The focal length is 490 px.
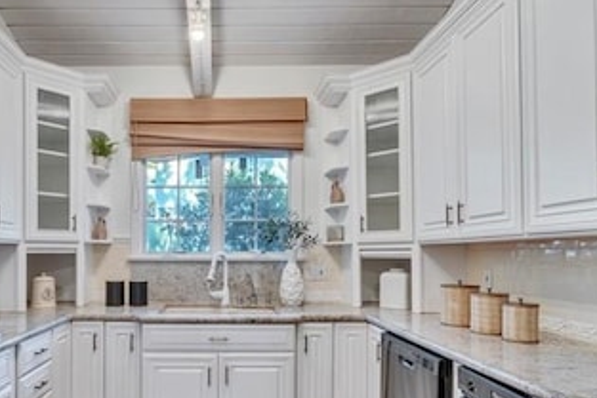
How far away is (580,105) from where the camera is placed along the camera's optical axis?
1.95 m

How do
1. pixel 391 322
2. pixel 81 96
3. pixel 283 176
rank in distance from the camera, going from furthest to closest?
pixel 283 176 > pixel 81 96 > pixel 391 322

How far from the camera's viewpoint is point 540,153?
2153 mm

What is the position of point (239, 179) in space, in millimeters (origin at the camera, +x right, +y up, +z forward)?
(-487, 136, 3820)

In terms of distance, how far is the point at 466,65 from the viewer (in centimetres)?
276

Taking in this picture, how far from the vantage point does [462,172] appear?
277 centimetres

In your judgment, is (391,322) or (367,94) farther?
(367,94)

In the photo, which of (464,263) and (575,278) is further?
(464,263)

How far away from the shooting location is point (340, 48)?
3854 millimetres

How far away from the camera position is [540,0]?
2.19 m

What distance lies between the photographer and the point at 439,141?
119 inches

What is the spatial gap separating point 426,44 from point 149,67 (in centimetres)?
196

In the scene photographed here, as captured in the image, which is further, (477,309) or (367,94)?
(367,94)

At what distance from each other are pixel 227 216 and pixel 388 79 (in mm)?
1458

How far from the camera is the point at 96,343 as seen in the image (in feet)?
9.06

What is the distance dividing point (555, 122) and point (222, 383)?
2.08 meters

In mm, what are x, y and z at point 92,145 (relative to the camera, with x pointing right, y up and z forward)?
(-1479, 378, 3354)

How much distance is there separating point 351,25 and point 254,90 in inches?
31.9

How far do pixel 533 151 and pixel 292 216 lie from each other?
1.89 m

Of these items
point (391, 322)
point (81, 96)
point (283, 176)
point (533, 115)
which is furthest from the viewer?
point (283, 176)

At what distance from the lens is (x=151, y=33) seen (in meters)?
3.49

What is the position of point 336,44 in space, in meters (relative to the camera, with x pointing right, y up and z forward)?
(0.23, 1.10, 3.81)

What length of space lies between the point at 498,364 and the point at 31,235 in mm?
2642
